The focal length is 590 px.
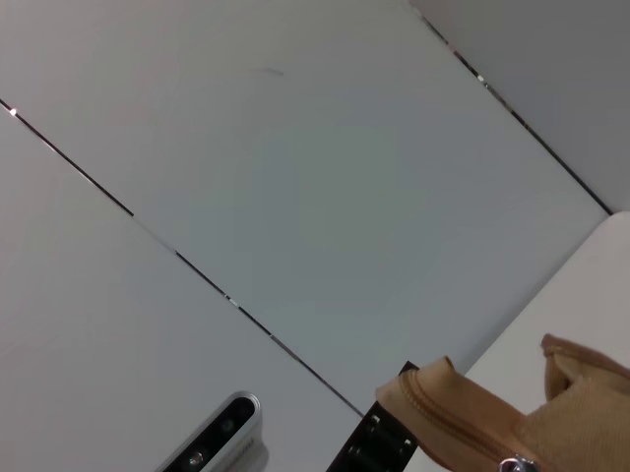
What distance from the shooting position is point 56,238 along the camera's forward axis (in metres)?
0.687

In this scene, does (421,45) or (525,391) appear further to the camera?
(421,45)

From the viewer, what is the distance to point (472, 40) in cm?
69.1

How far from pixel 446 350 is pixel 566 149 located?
290 millimetres

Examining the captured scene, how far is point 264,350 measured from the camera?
29.10 inches

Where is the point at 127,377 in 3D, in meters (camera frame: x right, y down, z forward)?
(-0.231, 0.166, 0.714)

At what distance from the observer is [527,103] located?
27.97 inches

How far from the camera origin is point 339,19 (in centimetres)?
70.5

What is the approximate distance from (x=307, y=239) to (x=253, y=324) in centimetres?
12.5

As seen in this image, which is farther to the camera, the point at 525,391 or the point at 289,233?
the point at 289,233

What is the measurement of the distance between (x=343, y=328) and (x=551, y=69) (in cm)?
38.3

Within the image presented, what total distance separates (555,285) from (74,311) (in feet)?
1.887

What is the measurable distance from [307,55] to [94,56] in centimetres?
24.0

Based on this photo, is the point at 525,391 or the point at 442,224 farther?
the point at 442,224

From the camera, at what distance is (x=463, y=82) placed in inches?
28.89

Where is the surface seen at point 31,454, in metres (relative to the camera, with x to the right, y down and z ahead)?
(-0.338, 0.254, 0.702)

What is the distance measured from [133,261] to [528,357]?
467mm

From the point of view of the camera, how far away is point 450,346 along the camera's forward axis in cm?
77.3

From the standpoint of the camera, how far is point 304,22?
27.56 inches

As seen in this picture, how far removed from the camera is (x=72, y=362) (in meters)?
0.703

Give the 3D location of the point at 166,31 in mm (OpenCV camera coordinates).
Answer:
(-175, -233, 679)
